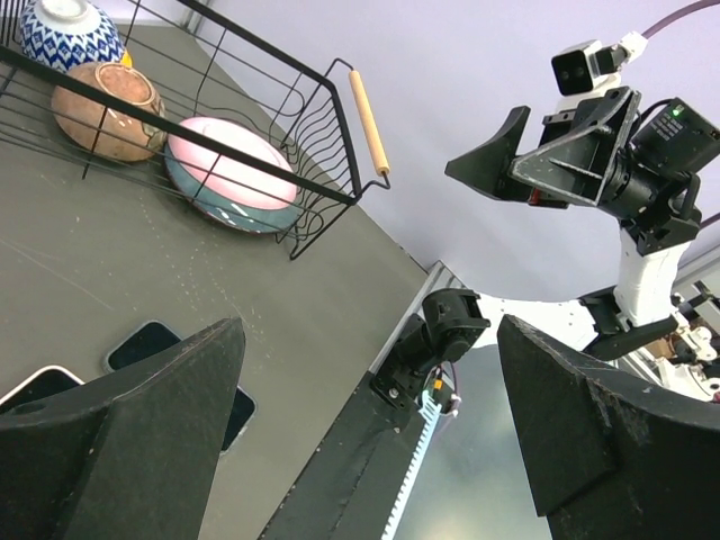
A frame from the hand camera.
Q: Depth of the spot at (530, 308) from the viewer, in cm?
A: 63.4
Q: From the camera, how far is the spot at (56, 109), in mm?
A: 514
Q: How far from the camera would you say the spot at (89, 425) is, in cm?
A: 6.9
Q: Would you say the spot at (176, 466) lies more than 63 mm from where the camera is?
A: yes
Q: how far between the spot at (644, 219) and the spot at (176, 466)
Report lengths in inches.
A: 19.7
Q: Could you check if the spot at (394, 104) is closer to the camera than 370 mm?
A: no
